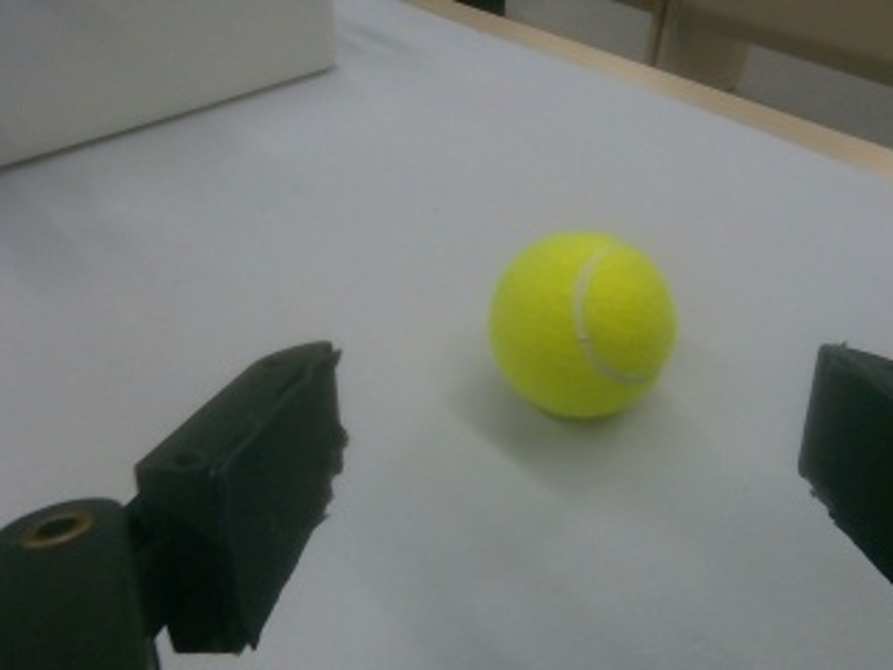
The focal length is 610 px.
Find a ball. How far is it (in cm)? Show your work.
Location: (587, 328)
Edge pixels: (489, 325), (676, 325)
Apparent size = 676 - 489 = 187 px
Physical size ≈ 6.4 cm
Distance = focal length × physical size / apparent size = 610 × 6.4 / 187 = 20.9 cm
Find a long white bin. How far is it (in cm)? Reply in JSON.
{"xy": [121, 68], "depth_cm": 35.5}
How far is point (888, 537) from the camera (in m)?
0.079
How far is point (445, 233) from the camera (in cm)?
32.1
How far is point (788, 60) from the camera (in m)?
2.323
